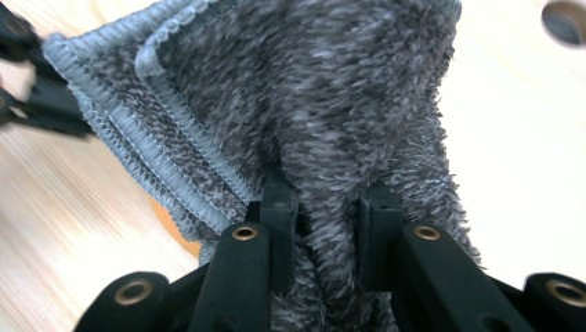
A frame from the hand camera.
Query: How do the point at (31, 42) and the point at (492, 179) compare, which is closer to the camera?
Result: The point at (31, 42)
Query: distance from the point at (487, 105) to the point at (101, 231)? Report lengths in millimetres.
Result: 294 mm
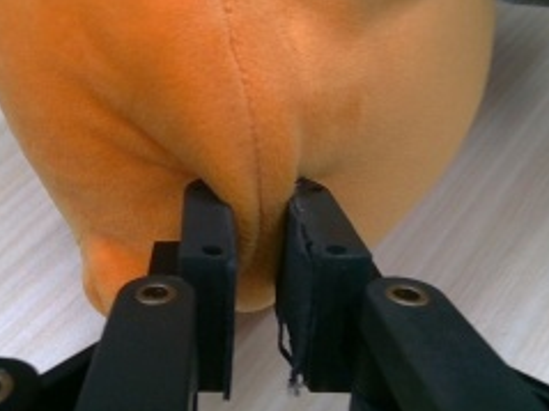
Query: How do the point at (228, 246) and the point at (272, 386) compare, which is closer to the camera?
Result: The point at (228, 246)
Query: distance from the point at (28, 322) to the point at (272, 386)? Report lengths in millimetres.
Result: 79 mm
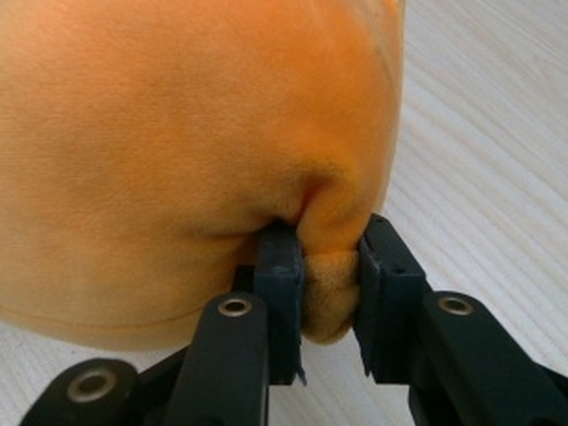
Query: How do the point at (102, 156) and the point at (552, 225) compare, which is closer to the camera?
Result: The point at (102, 156)
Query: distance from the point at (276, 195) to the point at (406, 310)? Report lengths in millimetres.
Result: 33 mm
